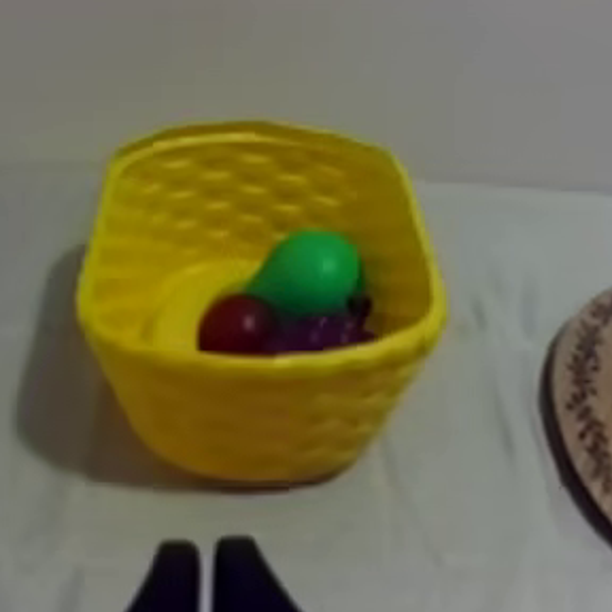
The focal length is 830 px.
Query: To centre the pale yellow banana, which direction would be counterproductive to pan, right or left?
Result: Right.
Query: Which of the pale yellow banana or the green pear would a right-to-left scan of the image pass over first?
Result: The green pear.
